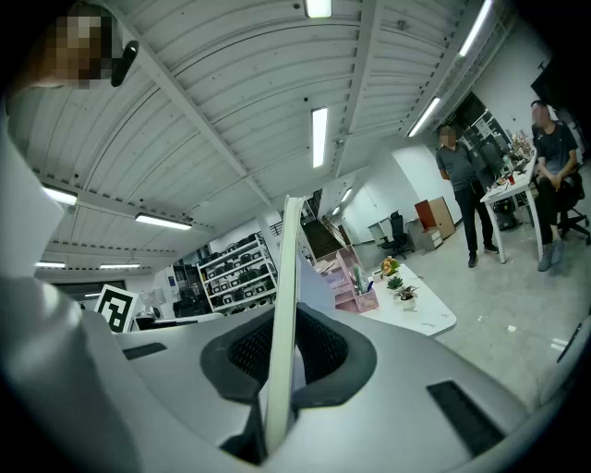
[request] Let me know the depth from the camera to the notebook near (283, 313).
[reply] It's roughly 0.089 metres from the lens.
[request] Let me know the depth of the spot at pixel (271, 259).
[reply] It's roughly 3.682 metres from the lens.
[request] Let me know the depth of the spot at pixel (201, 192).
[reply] It's roughly 2.337 metres from the lens.
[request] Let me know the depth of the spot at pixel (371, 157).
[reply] It's roughly 3.384 metres from the lens.
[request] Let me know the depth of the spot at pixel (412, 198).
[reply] It's roughly 2.691 metres from the lens.
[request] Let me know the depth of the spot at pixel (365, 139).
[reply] It's roughly 2.673 metres from the lens.
